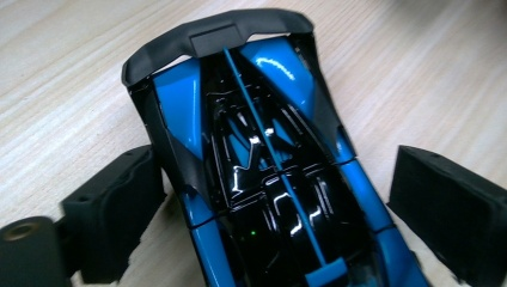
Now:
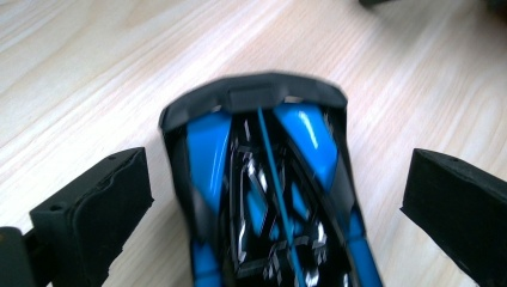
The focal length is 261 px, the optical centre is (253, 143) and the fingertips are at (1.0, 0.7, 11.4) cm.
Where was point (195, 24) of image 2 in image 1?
out of view
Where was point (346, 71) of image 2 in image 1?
[353, 48]
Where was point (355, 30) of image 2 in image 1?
[368, 6]
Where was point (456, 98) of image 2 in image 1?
[473, 83]
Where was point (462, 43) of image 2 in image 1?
[485, 26]
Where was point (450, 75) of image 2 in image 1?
[468, 59]
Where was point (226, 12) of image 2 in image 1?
out of view
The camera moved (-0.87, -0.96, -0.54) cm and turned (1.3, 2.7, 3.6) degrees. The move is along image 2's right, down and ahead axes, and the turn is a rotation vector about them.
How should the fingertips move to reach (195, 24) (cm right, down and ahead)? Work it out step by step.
Same point in image 1: out of view, so can't triangulate
Depth by eye ≈ 14.3 cm
Right of the camera = (x − centre x) × depth ÷ focal length = (195 − 253) × 14.3 ÷ 261 = -3.2 cm
Down from the camera = (y − centre y) × depth ÷ focal length = (24 − 143) × 14.3 ÷ 261 = -6.5 cm
From the fingertips = (right, down, depth) − fingertips = (-3.2, -6.5, 14.3) − (1.0, 0.7, 11.4) = (-4.2, -7.2, 2.9) cm
Between the fingers? no
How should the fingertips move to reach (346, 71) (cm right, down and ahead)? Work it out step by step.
Same point in image 1: (353, 48)
Lens distortion: small
Without the rotation = (353, 48) rotated by (-1.3, -2.7, -3.6) degrees = (333, 51)
Parallax in y = 51 − 71 = -20 px
Pixels from centre = 51 − 143 = -92 px
Depth = (focal length × move down − pixels from centre × move ahead) ÷ parallax = (261 × (-0.96) − (-92) × (-0.54)) ÷ (-20) = (-250.56 − 49.68) ÷ (-20) = -300.24 ÷ (-20) = 15.0 cm
Right of the camera = (x − centre x) × depth ÷ focal length = (346 − 253) × 15.0 ÷ 261 = 5.3 cm
Down from the camera = (y − centre y) × depth ÷ focal length = (71 − 143) × 15.0 ÷ 261 = -4.1 cm
From the fingertips = (right, down, depth) − fingertips = (5.3, -4.1, 15.0) − (1.0, 0.7, 11.4) = (4.3, -4.8, 3.6) cm
Between the fingers? no
